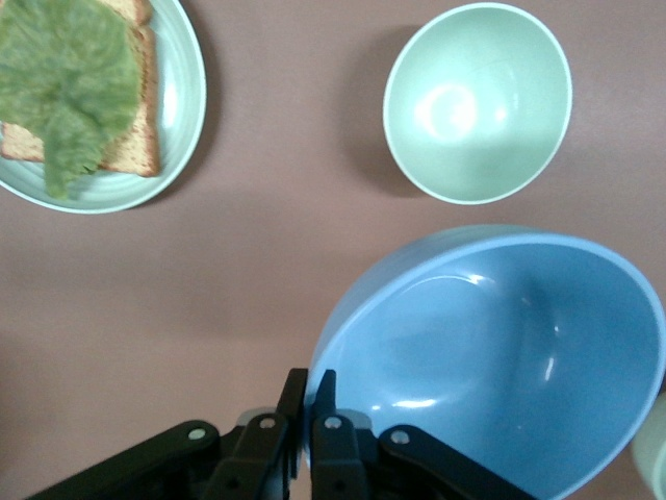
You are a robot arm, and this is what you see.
what is distance of the blue bowl located at (500, 354) to the camera
(Unit: cm) -> I'd estimate 18.6 cm.
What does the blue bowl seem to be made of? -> It seems to be made of smooth, shiny plastic.
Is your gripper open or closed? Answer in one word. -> Closed
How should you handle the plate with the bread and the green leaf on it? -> Keep it level and move slowly.
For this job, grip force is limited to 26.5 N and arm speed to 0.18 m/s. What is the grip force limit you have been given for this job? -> The grip force limit is 26.5 N.
